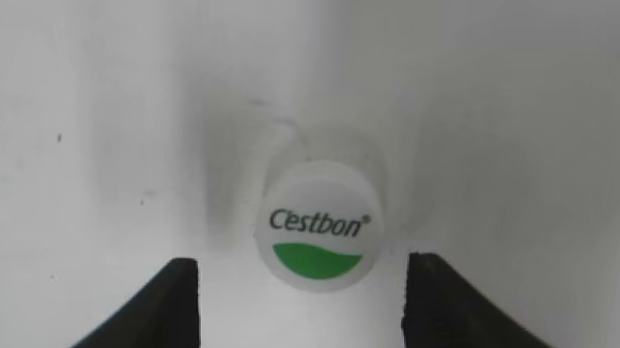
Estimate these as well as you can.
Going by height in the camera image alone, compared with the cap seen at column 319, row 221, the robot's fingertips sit lower.
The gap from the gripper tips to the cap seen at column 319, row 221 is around 31 mm.
